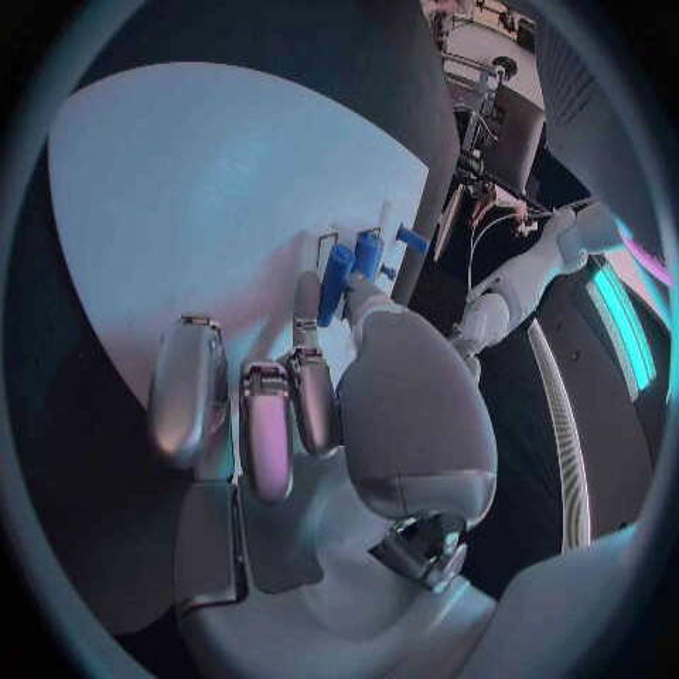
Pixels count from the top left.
the point at [207, 212] depth (centimetres) = 6
camera depth of the point at [367, 128] (centimetres) = 11
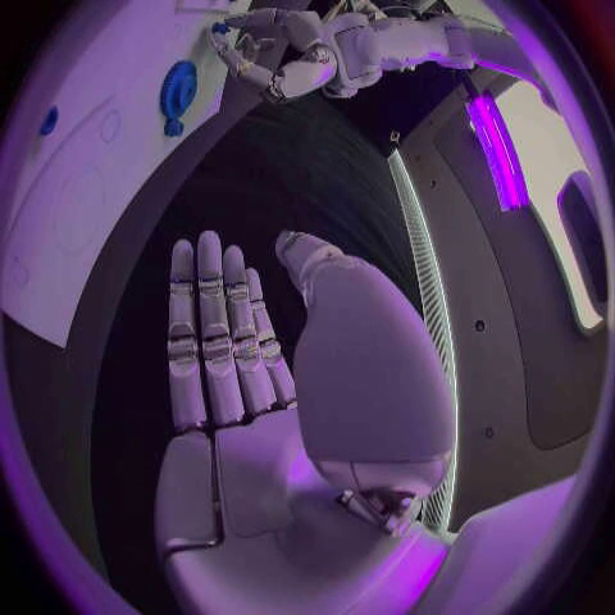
the point at [351, 224] depth (centimetres) = 113
camera depth of the point at [445, 278] (centimetres) = 134
